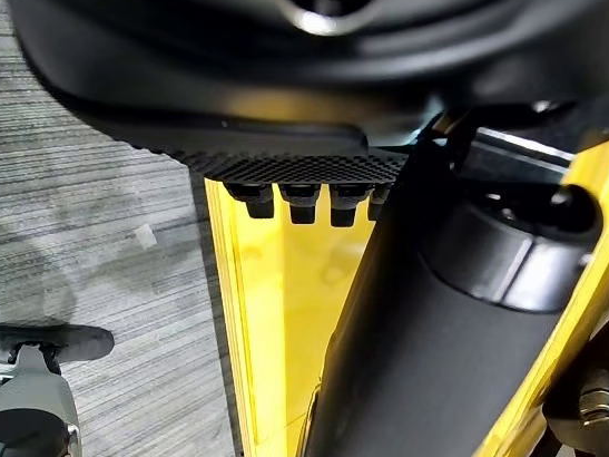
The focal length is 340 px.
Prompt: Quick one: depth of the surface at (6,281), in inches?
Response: 20 in

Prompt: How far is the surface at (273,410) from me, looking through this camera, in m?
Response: 0.64 m

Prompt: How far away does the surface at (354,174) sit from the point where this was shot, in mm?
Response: 93 mm

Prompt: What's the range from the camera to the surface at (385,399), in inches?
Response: 2 in

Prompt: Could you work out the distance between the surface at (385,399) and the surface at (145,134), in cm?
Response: 6 cm

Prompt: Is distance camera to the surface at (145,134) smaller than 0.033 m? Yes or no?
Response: no

